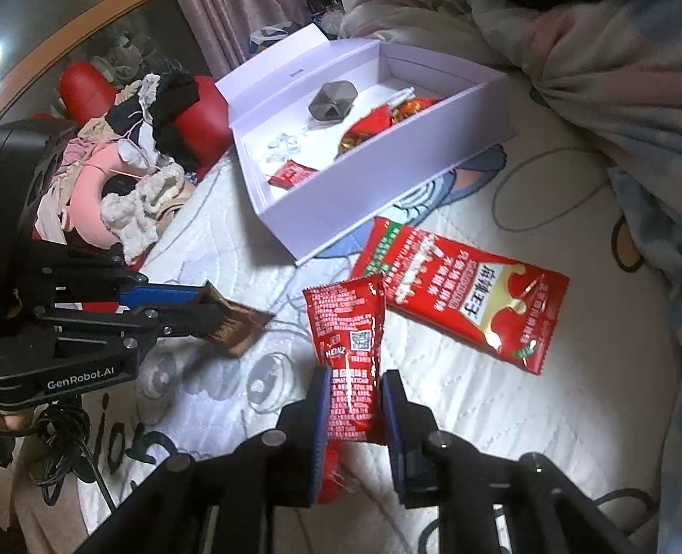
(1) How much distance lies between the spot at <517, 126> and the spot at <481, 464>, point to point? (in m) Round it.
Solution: 0.28 m
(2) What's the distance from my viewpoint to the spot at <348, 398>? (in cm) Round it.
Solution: 12 cm
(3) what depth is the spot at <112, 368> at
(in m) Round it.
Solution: 0.10 m
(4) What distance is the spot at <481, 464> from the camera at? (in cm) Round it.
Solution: 6 cm
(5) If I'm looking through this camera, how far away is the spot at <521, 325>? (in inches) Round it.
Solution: 6 in
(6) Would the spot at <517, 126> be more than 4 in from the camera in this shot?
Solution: yes
